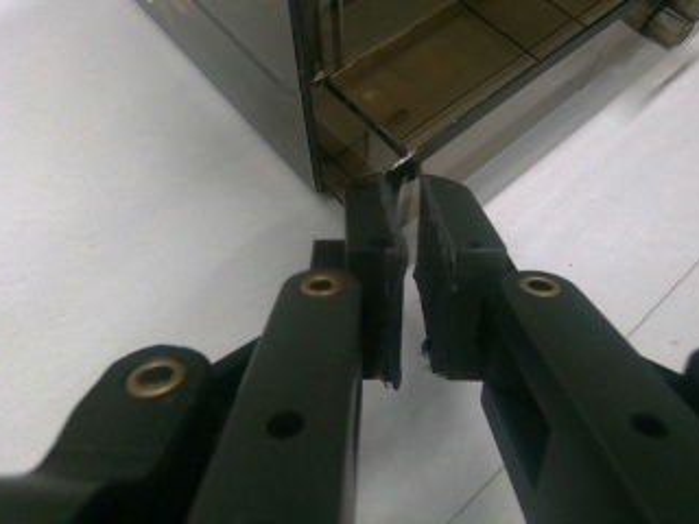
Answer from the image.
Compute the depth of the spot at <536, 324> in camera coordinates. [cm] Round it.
6 centimeters
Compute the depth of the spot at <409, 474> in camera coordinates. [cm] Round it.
10 centimeters
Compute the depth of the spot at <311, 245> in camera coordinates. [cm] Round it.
12 centimeters
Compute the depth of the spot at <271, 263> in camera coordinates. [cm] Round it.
12 centimeters
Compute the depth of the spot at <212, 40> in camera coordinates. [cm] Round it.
12 centimeters
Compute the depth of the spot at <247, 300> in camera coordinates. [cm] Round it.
12 centimeters
